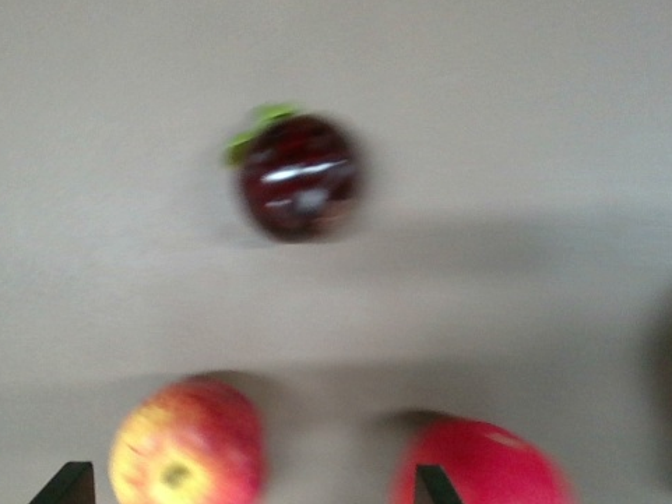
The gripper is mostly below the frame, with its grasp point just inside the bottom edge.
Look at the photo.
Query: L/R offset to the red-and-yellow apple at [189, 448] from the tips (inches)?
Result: Should be 1.3 in left.
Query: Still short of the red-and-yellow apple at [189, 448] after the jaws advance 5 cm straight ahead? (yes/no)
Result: Yes.
